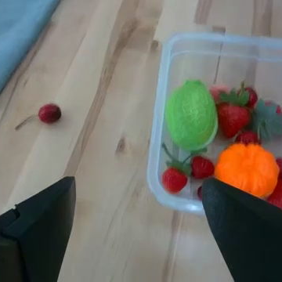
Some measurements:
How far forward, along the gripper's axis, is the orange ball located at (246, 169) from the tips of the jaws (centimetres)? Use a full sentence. Along where the gripper points, the separation between its tips and the orange ball located at (246, 169) is 10.0 cm.
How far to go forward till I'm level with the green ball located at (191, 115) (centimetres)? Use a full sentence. The gripper's remaining advance to be level with the green ball located at (191, 115) is 12.8 cm.
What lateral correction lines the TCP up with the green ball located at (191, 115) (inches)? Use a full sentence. The lateral move that lines the hand up with the green ball located at (191, 115) is 2.2 in to the right.
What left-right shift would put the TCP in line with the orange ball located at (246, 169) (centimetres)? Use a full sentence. Taken left-right from the claw, the orange ball located at (246, 169) is located 10.1 cm to the right.
